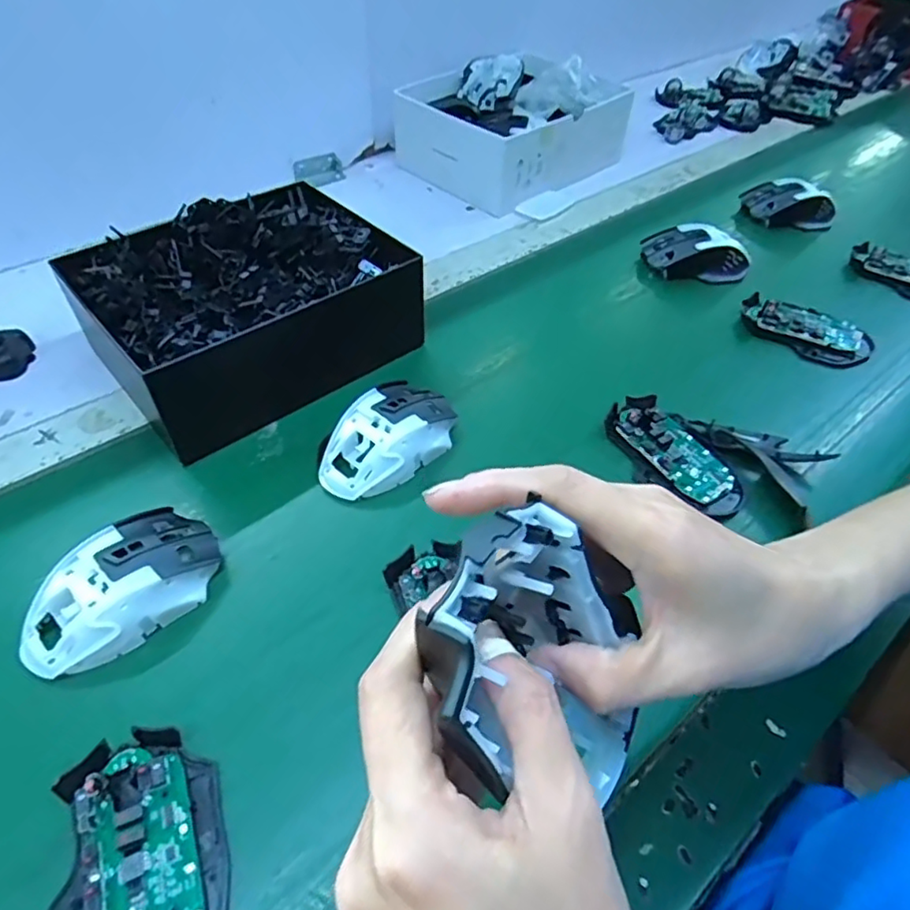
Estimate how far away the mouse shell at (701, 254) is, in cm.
64.6
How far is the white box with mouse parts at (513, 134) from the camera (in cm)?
78.8
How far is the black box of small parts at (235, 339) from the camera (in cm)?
50.2
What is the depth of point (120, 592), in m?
0.351
